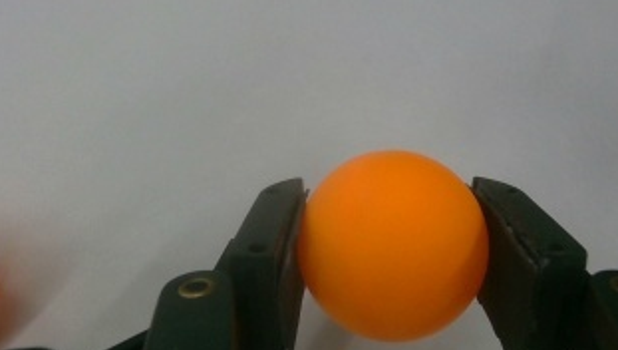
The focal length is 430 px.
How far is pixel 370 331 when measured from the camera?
74 millimetres

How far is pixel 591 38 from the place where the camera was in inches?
8.67

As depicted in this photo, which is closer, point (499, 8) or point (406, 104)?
point (406, 104)

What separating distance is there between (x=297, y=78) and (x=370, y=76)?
0.109ft

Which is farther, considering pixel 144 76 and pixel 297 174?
pixel 144 76

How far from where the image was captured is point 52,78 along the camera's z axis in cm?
18.3

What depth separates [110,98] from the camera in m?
0.18

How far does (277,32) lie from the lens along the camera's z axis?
0.21 meters

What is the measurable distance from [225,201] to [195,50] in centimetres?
8.0

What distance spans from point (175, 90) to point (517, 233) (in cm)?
15.2

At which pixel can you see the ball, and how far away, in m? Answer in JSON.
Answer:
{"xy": [392, 245], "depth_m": 0.067}

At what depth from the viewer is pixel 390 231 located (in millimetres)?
68

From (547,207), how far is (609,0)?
168 millimetres

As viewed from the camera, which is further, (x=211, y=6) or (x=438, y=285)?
(x=211, y=6)

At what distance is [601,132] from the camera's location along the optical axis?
0.18 meters

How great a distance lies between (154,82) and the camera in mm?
184

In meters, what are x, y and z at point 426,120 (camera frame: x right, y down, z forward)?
(0.050, -0.023, 0.180)

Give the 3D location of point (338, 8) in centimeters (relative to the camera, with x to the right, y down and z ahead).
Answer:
(1.6, -8.4, 22.1)
